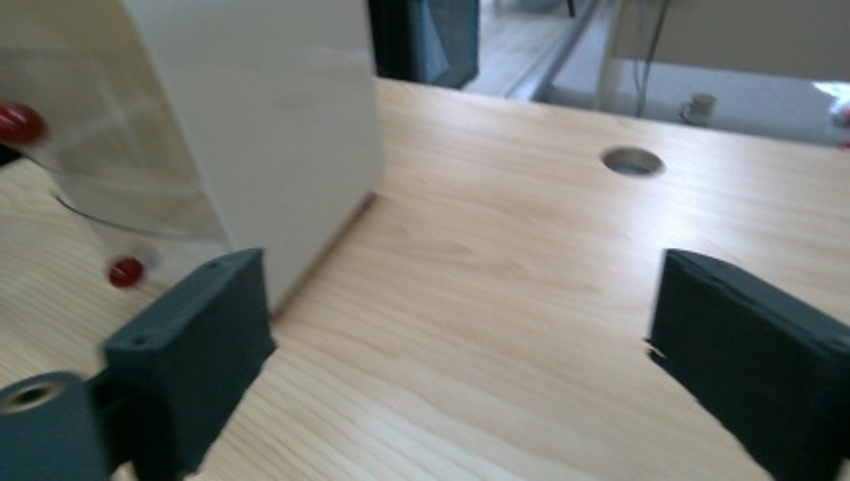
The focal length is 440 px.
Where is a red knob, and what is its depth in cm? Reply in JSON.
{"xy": [23, 123], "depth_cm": 18.9}
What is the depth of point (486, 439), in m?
0.206
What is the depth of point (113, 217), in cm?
24.0
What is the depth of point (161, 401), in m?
0.059
